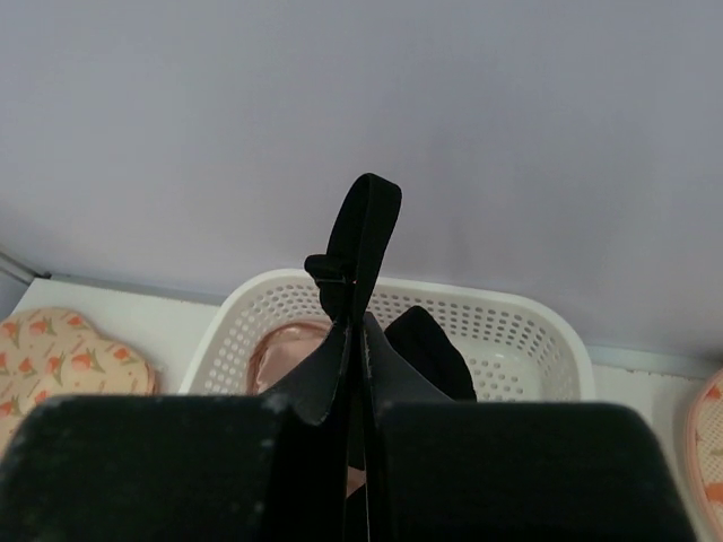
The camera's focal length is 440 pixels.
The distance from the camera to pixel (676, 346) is 39.8 centimeters.
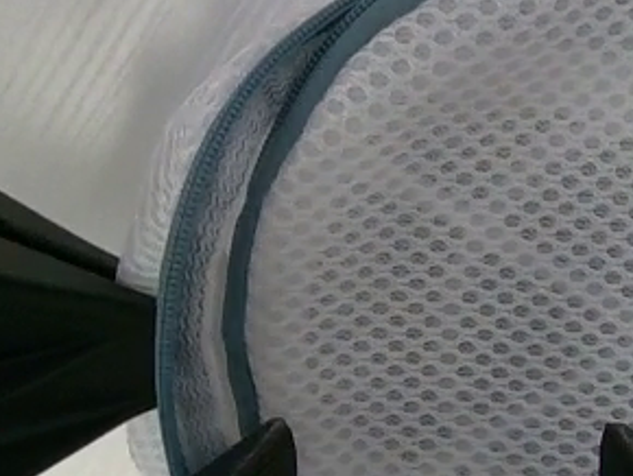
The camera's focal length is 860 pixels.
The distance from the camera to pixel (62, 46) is 26.4 centimeters.
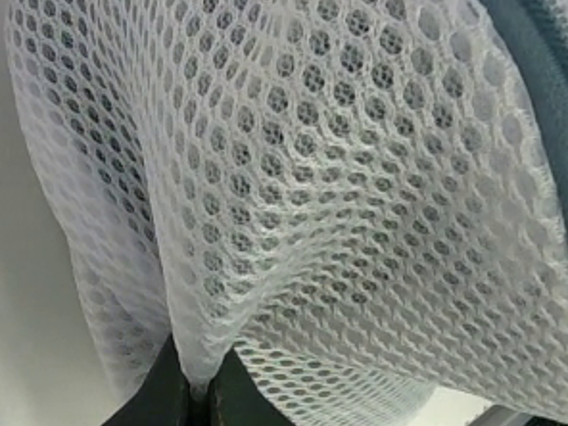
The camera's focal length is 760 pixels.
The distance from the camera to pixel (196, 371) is 11.4 centimeters.
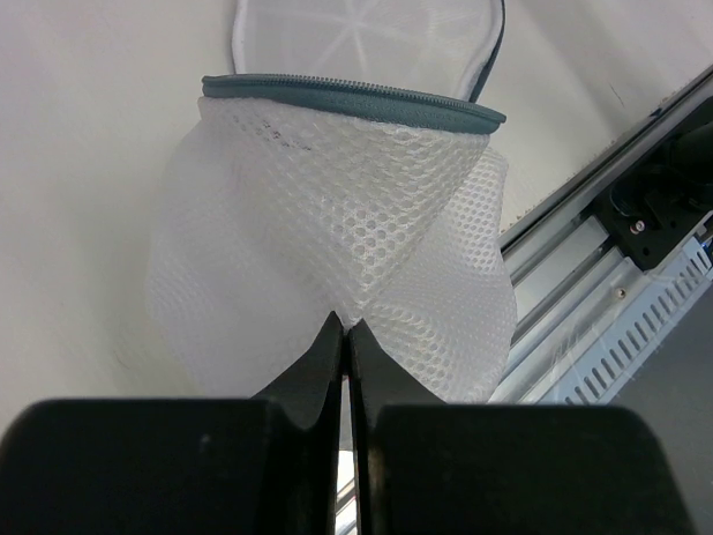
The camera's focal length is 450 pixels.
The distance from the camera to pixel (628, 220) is 34.5 centimeters.
